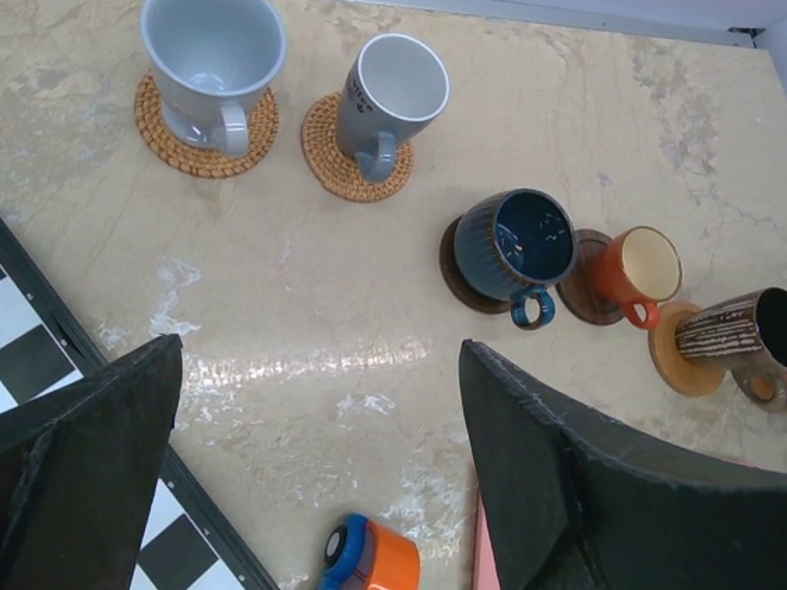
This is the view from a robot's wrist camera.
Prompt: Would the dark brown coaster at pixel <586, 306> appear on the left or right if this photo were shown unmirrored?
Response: right

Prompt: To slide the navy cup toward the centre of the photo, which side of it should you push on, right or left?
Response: right

